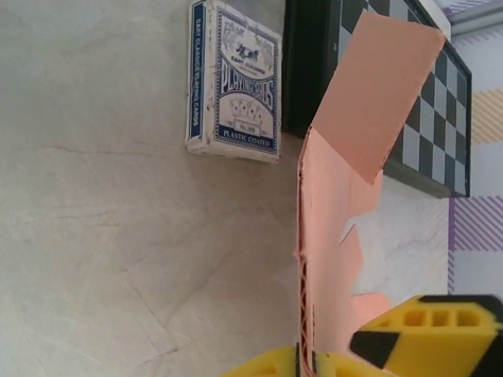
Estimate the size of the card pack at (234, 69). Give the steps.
True span ≈ 9.0 cm
Edges: (232, 155), (236, 10)
Span in pixels = sqrt((236 - 232)^2 + (155 - 10)^2) = 145 px
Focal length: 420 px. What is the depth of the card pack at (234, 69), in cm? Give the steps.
Depth = focal length * true span / span in pixels = 420 * 9.0 / 145 = 26.1 cm
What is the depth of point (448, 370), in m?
0.19
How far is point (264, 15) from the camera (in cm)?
30.5
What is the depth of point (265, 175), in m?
0.30
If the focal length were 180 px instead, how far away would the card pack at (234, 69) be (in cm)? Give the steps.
Depth = focal length * true span / span in pixels = 180 * 9.0 / 145 = 11.2 cm
